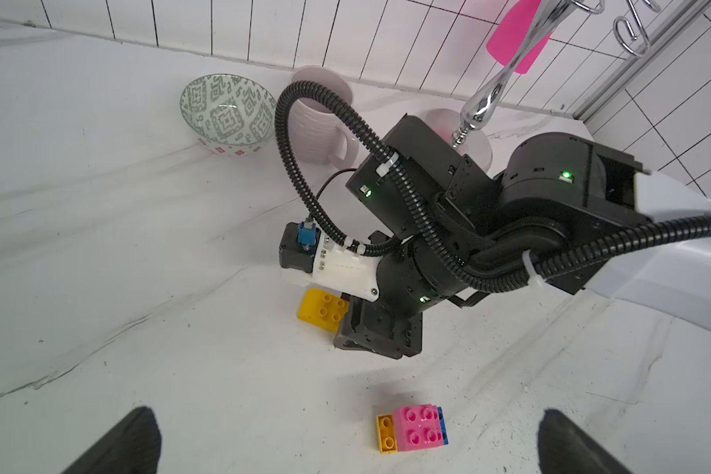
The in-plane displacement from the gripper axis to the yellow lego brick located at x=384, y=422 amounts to 0.033 m right and 0.237 m down.
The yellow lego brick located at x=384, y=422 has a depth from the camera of 0.355 m.
